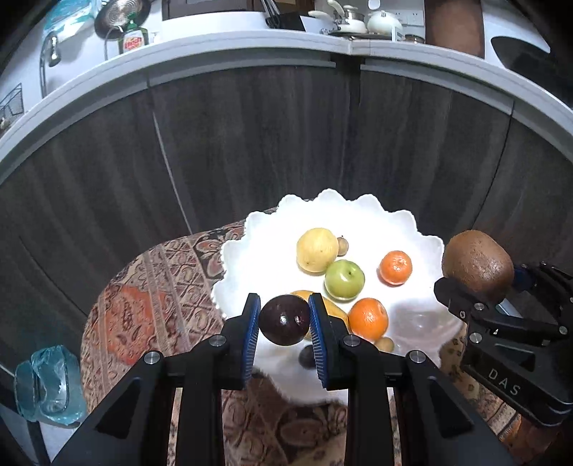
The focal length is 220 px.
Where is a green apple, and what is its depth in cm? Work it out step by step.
Location: (345, 280)
Endpoints: (338, 300), (350, 261)
Size in pixels = sqrt((350 - 338)^2 + (300 - 261)^2) = 41 px
True size ≈ 4.7 cm
Distance from the camera = focal length * true size / size in pixels = 220 * 4.7 / 41 = 25.2 cm
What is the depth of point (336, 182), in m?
0.621
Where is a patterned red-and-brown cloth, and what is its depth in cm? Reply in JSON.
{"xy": [143, 305], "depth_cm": 26.2}
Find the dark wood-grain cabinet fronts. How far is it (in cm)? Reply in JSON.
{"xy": [251, 143], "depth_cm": 41.6}
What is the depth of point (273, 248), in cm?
29.5
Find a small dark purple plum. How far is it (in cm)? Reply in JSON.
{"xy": [285, 320], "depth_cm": 10.1}
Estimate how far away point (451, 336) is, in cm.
15.7
